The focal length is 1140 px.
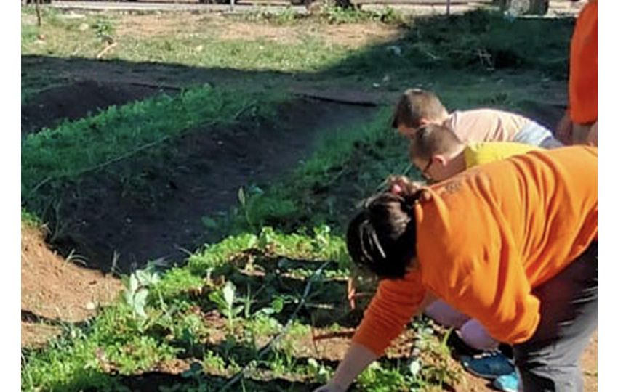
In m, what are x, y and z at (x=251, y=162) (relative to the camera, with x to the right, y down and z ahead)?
(-0.42, -0.24, 8.35)

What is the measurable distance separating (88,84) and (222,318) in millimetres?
7009

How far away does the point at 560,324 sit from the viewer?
300cm

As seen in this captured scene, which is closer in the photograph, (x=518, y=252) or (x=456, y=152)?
(x=518, y=252)

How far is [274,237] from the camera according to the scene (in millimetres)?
5457

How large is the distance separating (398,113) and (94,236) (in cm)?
255

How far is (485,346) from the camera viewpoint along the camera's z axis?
4.02m

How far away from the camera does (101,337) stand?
13.8ft

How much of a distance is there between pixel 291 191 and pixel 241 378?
10.4ft

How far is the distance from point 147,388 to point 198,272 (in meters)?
1.35

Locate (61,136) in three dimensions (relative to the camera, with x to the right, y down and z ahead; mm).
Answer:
(-1723, -418, 7961)

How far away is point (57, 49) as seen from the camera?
49.1ft

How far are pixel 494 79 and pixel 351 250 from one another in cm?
1074

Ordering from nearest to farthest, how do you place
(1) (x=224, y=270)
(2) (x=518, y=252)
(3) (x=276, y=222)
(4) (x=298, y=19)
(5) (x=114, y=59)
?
(2) (x=518, y=252), (1) (x=224, y=270), (3) (x=276, y=222), (5) (x=114, y=59), (4) (x=298, y=19)

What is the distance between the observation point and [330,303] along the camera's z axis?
4.51m

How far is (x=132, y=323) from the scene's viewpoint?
424 cm

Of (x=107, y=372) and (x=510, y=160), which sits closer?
(x=510, y=160)

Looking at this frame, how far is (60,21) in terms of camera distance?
17109mm

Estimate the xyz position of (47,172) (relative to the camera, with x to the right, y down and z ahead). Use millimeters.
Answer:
(-1568, -142, 6859)

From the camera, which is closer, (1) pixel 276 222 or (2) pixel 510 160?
(2) pixel 510 160

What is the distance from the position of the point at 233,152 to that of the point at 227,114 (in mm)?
932

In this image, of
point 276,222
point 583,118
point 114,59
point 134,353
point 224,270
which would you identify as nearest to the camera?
point 583,118

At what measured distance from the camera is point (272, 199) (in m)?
6.58
